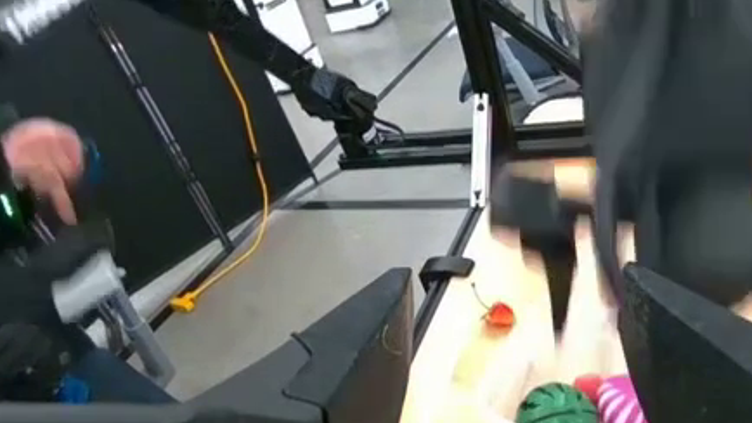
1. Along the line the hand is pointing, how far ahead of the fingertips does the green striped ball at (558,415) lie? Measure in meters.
0.203 m
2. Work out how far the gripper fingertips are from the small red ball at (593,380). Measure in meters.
0.362 m
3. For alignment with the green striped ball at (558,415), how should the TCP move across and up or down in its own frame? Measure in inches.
right by 2.2 in, then down by 8.5 in
